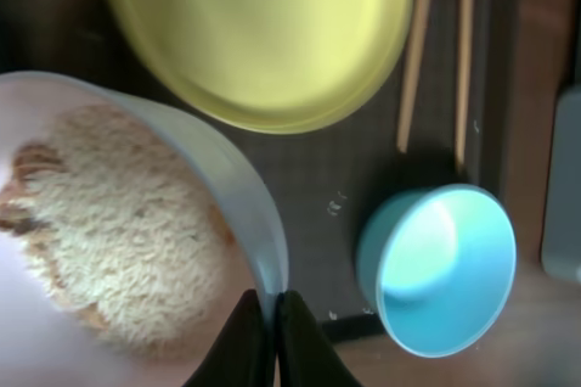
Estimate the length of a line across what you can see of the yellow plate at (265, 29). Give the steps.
True size: about 17.0 cm
Opposite edges: (130, 41), (402, 41)
Size in pixels = 402 - 130 = 272 px
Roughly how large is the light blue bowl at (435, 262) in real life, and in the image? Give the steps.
True size: about 11.4 cm
Opposite edges: (425, 190), (450, 353)
Size in pixels = sqrt((450 - 425)^2 + (353 - 190)^2) = 165 px
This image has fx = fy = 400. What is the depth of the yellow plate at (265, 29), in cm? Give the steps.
Distance = focal length * true size / size in pixels = 400 * 17.0 / 272 = 25.0 cm
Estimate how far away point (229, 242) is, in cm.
11.7
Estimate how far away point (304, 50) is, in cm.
25.7
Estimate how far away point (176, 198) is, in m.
0.12
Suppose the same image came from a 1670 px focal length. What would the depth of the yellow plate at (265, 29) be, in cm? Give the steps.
Distance = focal length * true size / size in pixels = 1670 * 17.0 / 272 = 104.4 cm
